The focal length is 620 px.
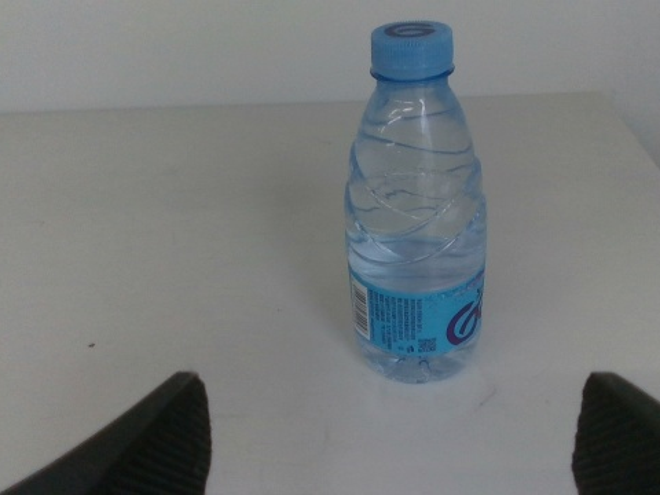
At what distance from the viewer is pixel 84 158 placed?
540mm

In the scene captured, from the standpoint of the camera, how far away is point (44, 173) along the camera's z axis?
52.1cm

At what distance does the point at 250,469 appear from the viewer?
27.3 centimetres

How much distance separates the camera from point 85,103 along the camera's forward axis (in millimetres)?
632

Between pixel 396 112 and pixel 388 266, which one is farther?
pixel 388 266

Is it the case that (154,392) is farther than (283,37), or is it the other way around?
(283,37)

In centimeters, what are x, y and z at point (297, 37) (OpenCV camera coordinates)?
(-3.0, -19.5, 58.2)

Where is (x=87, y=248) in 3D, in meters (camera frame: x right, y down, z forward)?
(-0.162, 0.000, 0.427)

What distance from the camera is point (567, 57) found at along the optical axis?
578mm

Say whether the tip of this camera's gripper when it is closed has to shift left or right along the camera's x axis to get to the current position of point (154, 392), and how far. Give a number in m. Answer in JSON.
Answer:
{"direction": "left", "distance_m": 0.042}

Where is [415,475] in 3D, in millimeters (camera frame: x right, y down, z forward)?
(36, 96, 263)

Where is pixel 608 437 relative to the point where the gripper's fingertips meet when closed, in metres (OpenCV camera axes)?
(0.033, 0.000, -0.017)

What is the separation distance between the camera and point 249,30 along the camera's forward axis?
0.581m

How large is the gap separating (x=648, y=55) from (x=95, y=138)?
1.692ft

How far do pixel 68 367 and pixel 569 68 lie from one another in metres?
0.500

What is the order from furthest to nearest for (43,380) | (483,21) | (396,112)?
(483,21)
(43,380)
(396,112)

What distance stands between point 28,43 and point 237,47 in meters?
0.196

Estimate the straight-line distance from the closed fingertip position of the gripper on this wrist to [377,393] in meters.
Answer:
0.189

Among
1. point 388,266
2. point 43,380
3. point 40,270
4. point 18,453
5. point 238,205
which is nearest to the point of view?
point 388,266

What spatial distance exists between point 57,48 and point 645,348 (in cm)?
56.2

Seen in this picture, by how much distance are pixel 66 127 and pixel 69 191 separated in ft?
0.432

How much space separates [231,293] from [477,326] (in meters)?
0.153

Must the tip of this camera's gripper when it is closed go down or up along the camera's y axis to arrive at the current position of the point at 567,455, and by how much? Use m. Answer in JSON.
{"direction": "down", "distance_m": 0.058}

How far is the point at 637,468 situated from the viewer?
9.2 centimetres

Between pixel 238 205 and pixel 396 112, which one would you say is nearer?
pixel 396 112

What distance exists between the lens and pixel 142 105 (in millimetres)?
629

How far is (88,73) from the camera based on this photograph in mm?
614
